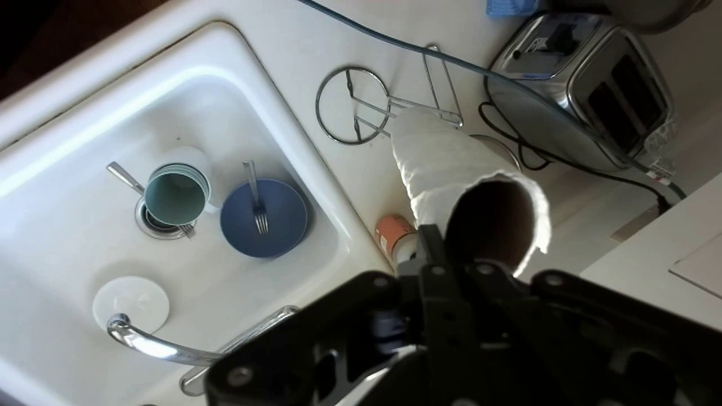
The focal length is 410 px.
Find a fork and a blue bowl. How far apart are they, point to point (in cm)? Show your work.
Fork: at (256, 198), depth ≈ 82.8 cm
Blue bowl: at (287, 220), depth ≈ 85.4 cm
Gap in the image plane ≈ 7.3 cm
Depth gap = 85.4 − 82.8 = 2.6 cm
Total distance = √(gap in the image plane² + depth gap²) = √(7.3² + 2.6²) = 7.7 cm
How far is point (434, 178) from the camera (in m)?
0.182
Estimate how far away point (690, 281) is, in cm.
26.0
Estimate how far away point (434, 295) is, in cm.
10.9
